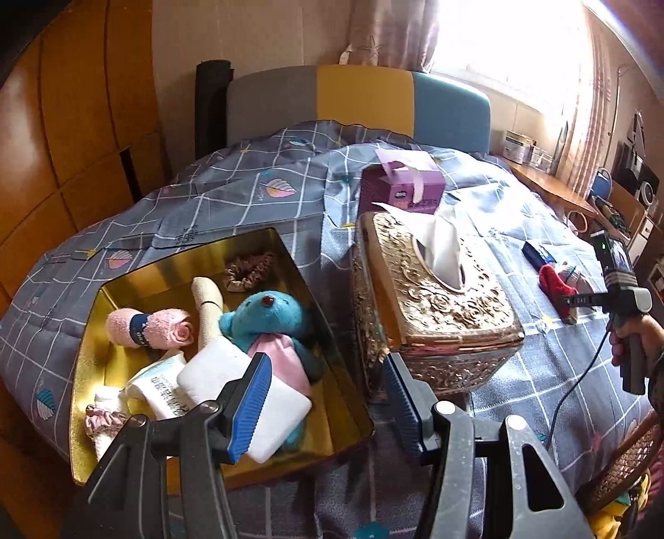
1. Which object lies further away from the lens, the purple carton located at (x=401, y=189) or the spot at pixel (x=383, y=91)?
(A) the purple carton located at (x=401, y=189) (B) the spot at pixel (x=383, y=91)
B
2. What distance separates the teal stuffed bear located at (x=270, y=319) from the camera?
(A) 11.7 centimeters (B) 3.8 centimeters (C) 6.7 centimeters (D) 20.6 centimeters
D
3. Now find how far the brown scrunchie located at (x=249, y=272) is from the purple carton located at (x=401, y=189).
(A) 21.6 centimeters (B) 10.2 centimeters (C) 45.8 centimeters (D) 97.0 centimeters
A
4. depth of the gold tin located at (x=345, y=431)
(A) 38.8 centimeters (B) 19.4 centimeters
B
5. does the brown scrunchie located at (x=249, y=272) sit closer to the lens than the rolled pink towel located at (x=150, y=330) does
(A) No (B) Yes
A
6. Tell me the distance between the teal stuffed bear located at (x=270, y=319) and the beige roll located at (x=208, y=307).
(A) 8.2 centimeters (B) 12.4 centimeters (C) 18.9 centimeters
A
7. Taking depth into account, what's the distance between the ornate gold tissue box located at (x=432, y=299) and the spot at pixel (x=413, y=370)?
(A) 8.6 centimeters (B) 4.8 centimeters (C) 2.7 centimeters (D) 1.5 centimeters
B
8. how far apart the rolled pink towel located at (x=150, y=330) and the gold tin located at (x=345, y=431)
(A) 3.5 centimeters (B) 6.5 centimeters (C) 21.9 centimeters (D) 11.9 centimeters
C
